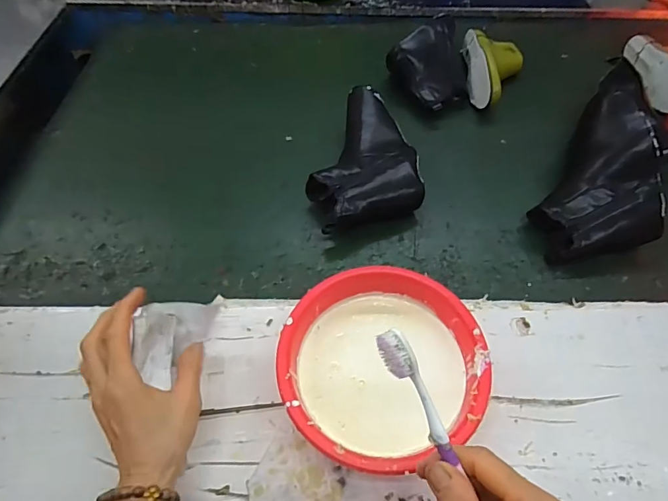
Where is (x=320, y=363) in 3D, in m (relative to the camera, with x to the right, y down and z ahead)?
(-0.013, 0.112, 0.437)

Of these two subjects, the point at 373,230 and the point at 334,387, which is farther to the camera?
the point at 373,230

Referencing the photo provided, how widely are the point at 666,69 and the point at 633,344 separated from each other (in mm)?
568

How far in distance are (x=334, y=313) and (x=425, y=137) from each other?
0.401 meters

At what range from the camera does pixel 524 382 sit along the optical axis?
465 mm

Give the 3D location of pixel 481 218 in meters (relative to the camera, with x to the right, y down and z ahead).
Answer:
(0.217, -0.047, 0.642)

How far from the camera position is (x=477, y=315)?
50.6 cm

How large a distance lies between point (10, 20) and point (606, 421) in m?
1.293

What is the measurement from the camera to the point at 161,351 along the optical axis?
1.362ft

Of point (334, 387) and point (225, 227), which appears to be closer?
point (334, 387)

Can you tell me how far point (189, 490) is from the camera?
1.344 feet

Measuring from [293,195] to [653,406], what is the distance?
51.9 cm

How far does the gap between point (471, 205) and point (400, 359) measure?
1.423 ft

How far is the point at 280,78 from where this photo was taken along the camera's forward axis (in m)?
0.863

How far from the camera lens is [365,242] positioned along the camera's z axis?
62.6cm

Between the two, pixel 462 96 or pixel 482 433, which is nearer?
pixel 482 433

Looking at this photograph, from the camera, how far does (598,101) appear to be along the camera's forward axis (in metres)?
0.656

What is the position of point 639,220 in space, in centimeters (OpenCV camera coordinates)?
(40.7, -4.0, 57.4)

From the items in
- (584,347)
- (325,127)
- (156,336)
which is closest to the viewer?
(156,336)

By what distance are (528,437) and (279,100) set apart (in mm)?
673

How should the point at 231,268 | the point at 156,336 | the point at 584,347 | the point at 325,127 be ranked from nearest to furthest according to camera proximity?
the point at 156,336
the point at 584,347
the point at 231,268
the point at 325,127

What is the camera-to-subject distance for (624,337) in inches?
19.30

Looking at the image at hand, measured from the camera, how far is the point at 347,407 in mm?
413
